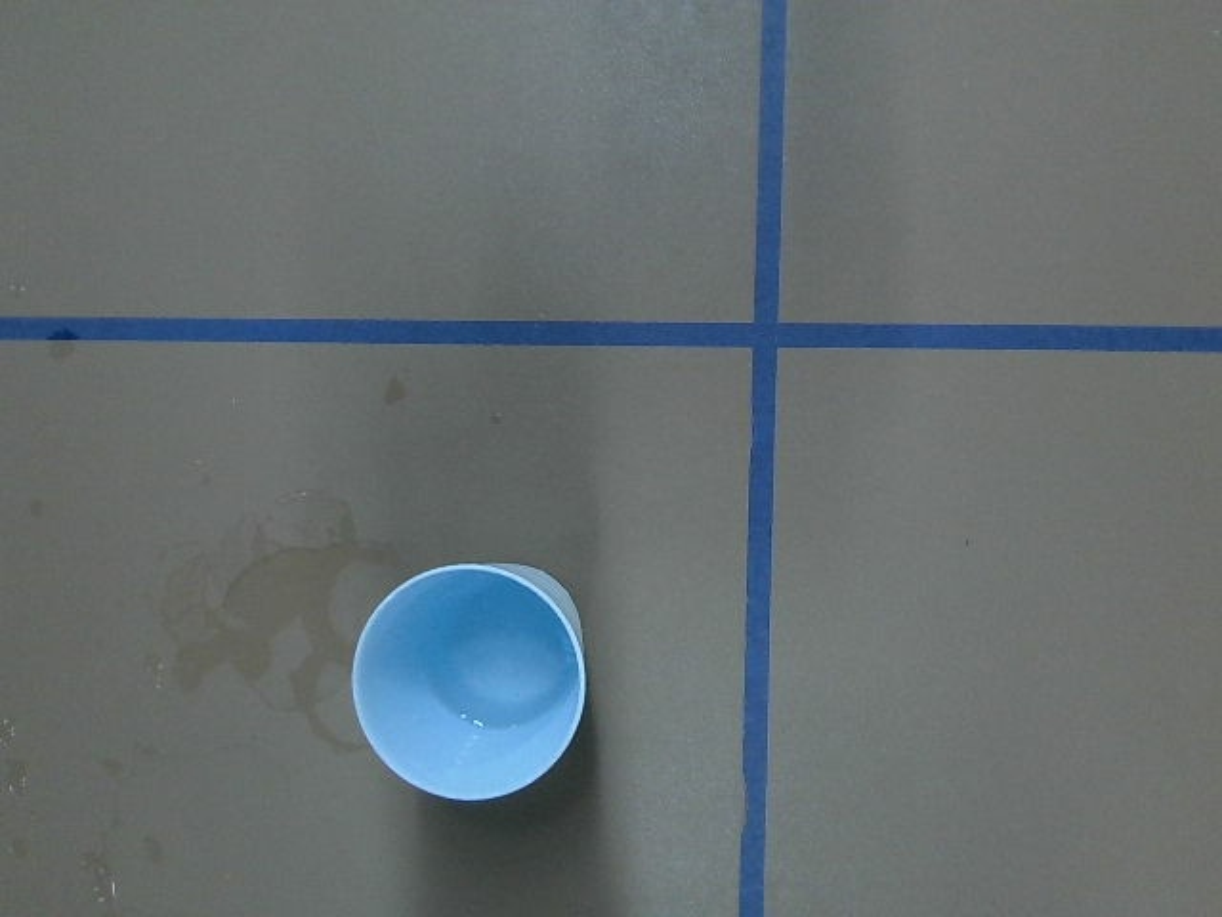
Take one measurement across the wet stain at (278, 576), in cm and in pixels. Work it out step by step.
Real size: about 8.9 cm
Edges: (260, 697), (292, 493)
Size in pixels = sqrt((292 - 260)^2 + (697 - 493)^2) = 206 px
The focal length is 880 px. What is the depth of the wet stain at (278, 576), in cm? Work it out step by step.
Distance = focal length * real size / size in pixels = 880 * 8.9 / 206 = 38.0 cm
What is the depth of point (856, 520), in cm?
36.2
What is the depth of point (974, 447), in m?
0.36
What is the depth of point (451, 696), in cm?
35.1
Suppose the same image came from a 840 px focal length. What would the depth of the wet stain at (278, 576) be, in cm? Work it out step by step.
Distance = focal length * real size / size in pixels = 840 * 8.9 / 206 = 36.3 cm
